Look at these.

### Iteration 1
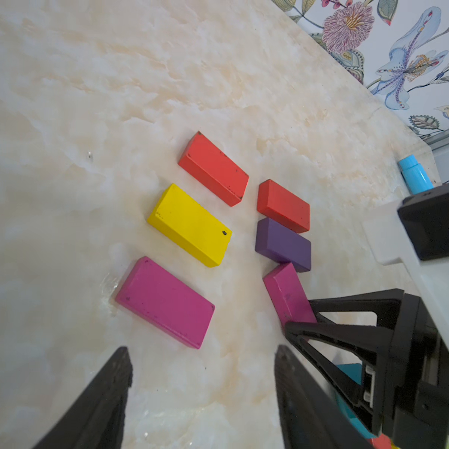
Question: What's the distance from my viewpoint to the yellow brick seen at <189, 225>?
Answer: Roughly 0.180m.


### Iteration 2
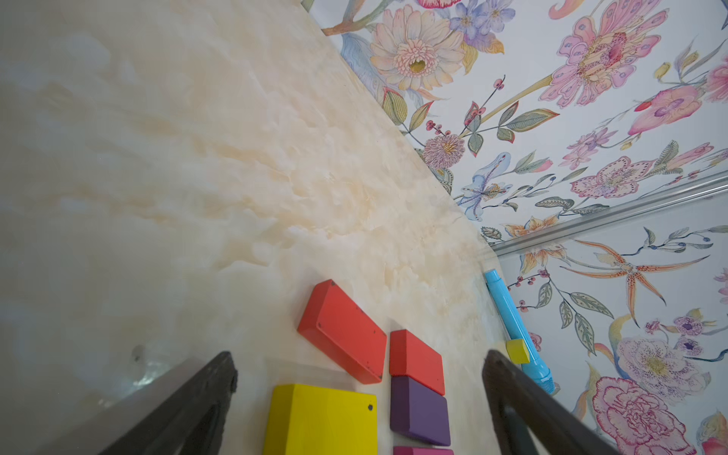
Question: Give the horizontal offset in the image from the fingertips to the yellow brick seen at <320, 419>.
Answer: Left 0.018m.

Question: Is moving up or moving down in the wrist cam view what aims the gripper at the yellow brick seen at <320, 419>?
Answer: Down.


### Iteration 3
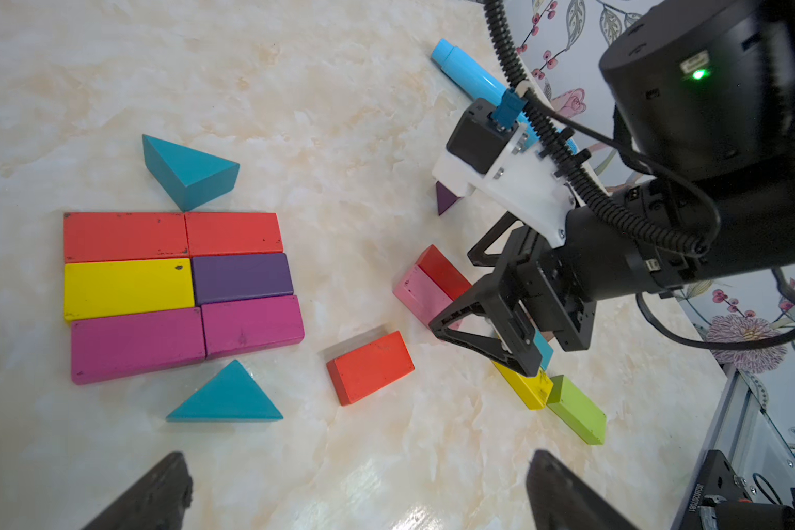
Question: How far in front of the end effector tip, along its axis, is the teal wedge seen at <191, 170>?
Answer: Roughly 0.161m.

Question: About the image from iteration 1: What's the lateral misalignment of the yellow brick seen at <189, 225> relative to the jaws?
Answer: Left 0.011m.

